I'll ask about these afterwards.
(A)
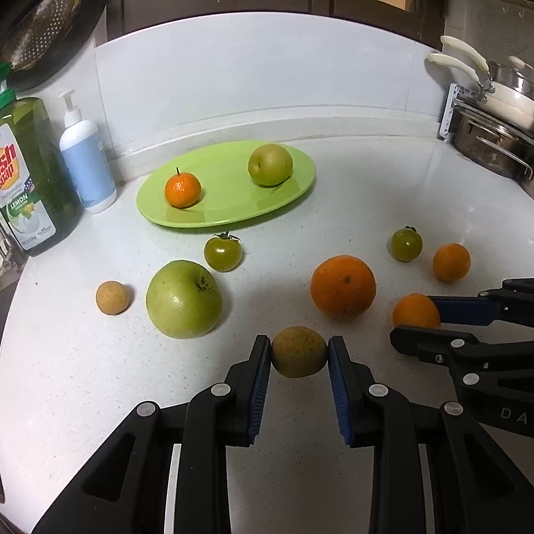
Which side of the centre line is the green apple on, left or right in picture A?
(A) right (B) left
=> B
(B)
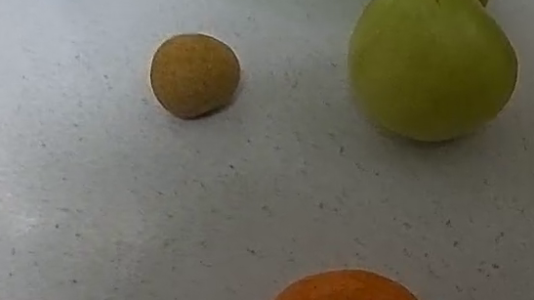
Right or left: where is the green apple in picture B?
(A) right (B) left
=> A
